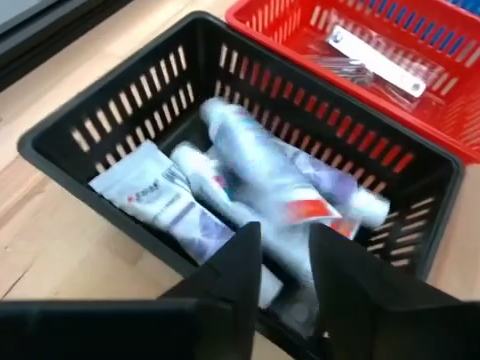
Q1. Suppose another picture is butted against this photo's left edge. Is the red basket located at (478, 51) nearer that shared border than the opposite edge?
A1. No

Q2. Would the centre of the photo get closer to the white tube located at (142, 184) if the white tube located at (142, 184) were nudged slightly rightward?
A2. Yes

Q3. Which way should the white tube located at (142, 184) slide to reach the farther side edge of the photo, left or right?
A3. Right

